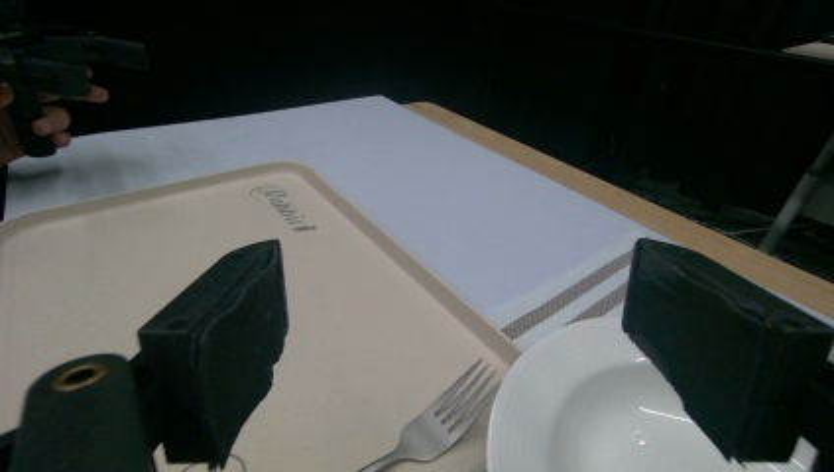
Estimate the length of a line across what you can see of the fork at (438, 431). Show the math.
Real size ≈ 2.3 cm
Edge pixels: (421, 413), (451, 445)
Apparent size = √((451 − 421)² + (445 − 413)²) = 44 px
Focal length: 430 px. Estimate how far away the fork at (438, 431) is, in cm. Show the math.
Distance from the camera = focal length × real size / apparent size = 430 × 2.3 / 44 = 22.5 cm
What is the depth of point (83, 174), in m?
0.44
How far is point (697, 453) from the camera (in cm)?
21.8
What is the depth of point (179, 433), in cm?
6.3
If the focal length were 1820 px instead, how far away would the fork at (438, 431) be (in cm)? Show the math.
Distance from the camera = focal length × real size / apparent size = 1820 × 2.3 / 44 = 95.1 cm
